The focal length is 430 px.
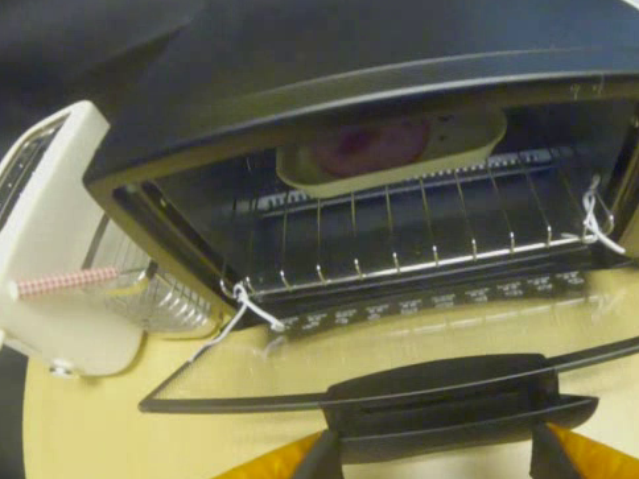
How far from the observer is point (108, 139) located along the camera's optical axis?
17.0 centimetres

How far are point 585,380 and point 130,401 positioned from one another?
342 millimetres

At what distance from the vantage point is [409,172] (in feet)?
0.89

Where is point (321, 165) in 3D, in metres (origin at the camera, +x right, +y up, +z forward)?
(0.000, 0.058, 0.290)

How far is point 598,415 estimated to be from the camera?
18.6 cm

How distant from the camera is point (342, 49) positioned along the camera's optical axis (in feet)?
0.50

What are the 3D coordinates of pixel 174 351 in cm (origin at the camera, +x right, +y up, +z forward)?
(-12.1, -9.9, 31.8)

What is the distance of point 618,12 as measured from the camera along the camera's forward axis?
128 millimetres

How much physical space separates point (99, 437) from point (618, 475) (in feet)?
1.23

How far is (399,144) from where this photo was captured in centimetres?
27.9

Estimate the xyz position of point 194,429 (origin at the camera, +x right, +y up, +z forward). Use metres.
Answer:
(-0.099, -0.152, 0.272)

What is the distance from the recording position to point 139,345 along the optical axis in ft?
1.07

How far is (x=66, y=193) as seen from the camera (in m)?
0.28

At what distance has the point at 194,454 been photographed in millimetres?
258
